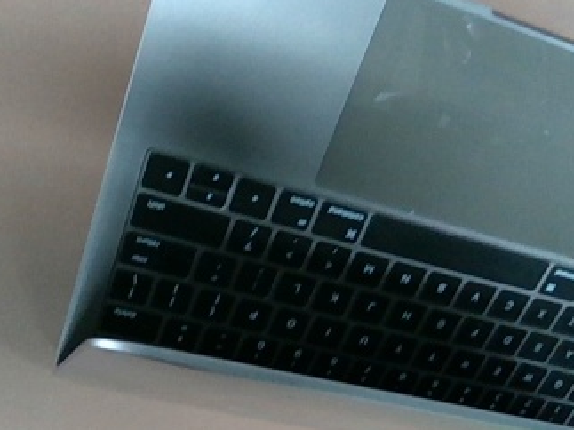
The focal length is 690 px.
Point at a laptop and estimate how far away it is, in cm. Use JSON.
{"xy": [382, 191], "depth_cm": 29.3}
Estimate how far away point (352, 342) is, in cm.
32.7
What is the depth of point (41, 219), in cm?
29.1
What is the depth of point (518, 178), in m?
0.30
